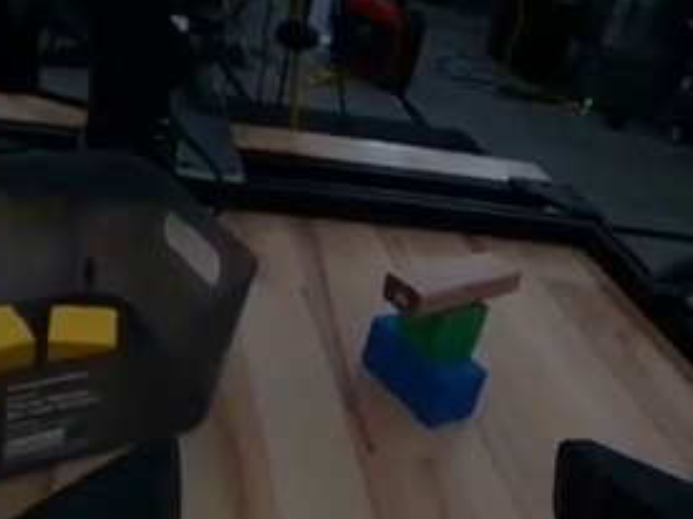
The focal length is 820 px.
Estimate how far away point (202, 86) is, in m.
0.632
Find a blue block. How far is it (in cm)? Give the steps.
Position in the image: (432, 386)
Endpoints: (366, 342), (473, 408)
Span in pixels = √((473 - 366)² + (408 - 342)²) = 126 px
True span ≈ 6.6 cm
Depth = focal length × true span / span in pixels = 820 × 6.6 / 126 = 43.0 cm
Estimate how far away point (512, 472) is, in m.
0.396
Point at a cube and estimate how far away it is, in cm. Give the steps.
Position in the image: (79, 323)
Endpoints: (49, 333), (117, 333)
Span in pixels = 117 - 49 = 68 px
True span ≈ 2.9 cm
Depth = focal length × true span / span in pixels = 820 × 2.9 / 68 = 35.0 cm
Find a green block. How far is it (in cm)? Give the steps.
Position in the image: (444, 336)
Endpoints: (409, 342), (481, 329)
Span in pixels = √((481 - 409)² + (342 - 329)²) = 73 px
True span ≈ 3.6 cm
Depth = focal length × true span / span in pixels = 820 × 3.6 / 73 = 40.4 cm
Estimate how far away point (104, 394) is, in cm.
33.0
